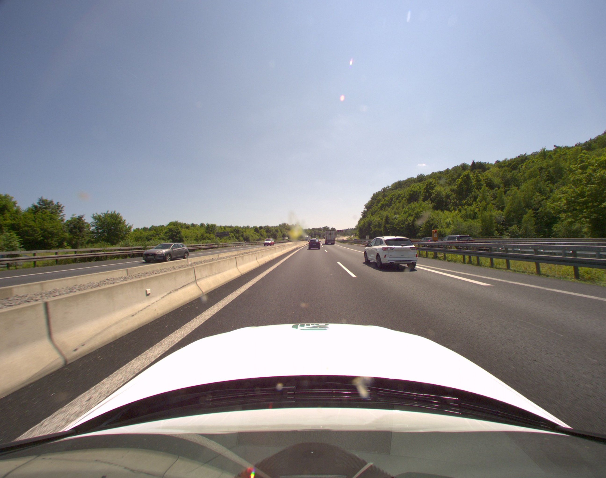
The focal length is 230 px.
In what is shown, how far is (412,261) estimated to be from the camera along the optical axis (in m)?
9.56

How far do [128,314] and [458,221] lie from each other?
68.1m

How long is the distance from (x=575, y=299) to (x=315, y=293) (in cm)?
626

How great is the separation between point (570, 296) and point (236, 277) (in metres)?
10.1

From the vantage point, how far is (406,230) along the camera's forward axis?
7124 cm

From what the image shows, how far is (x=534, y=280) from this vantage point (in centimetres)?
788

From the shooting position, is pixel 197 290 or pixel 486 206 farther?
pixel 486 206

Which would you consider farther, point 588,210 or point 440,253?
point 588,210

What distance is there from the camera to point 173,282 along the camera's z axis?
5.39m

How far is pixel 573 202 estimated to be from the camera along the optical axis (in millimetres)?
27646

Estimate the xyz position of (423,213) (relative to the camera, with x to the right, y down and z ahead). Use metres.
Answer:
(35.85, -7.39, 69.98)

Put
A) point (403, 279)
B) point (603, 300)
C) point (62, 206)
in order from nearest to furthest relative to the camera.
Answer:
point (603, 300), point (403, 279), point (62, 206)

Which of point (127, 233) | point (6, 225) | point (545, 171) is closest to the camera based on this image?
point (6, 225)

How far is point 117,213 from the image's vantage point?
4611 centimetres

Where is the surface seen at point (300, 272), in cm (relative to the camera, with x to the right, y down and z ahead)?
(-33, 161, 1051)

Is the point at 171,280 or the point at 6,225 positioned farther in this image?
the point at 6,225

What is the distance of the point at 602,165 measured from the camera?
2582cm

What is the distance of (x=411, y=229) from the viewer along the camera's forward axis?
7050cm

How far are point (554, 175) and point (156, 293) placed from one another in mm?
96881

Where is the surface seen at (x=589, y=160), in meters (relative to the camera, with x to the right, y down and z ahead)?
(34.70, -9.37, 27.90)

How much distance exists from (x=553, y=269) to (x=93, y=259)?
102 ft

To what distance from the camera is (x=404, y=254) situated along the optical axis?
31.8ft

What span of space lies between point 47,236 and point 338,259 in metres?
45.6
